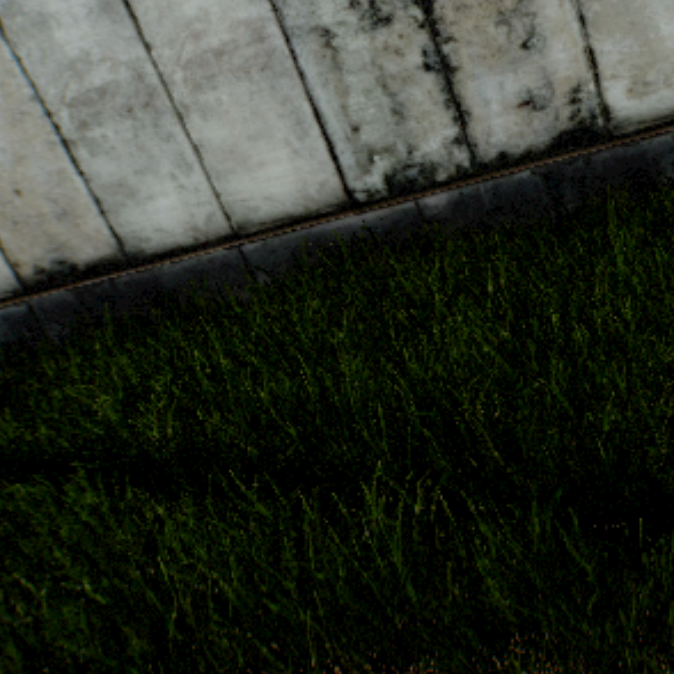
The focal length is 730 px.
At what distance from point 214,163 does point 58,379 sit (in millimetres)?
2343

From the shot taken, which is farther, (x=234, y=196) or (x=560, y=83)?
(x=234, y=196)

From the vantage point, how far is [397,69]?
6.06 metres

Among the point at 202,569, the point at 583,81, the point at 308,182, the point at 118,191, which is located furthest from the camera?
the point at 118,191

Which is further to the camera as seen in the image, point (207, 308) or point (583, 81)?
point (207, 308)

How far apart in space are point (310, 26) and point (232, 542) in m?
4.03

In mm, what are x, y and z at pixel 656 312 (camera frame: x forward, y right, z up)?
(4420, 2011, 137)

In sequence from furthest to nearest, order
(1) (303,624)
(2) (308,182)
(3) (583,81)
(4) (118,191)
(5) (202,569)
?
1. (4) (118,191)
2. (2) (308,182)
3. (3) (583,81)
4. (5) (202,569)
5. (1) (303,624)

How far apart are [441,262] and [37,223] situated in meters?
4.17

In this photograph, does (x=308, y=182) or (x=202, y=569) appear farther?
(x=308, y=182)

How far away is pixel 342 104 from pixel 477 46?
1.31 metres

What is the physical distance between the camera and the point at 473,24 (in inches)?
224

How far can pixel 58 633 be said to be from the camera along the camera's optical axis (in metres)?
4.13

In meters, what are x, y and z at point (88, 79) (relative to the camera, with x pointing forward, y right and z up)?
(6.79, -2.22, 2.35)

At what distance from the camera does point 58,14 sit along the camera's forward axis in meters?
6.52

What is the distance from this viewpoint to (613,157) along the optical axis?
19.6 feet

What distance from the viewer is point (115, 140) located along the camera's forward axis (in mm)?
7084

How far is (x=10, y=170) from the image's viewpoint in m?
7.53

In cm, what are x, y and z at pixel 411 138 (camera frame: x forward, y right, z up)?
(638, 66, 177)

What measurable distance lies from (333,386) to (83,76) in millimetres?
3786

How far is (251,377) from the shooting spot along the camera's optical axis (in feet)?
19.1

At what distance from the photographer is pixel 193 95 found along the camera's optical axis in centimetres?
664

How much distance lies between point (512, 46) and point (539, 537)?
3997 millimetres
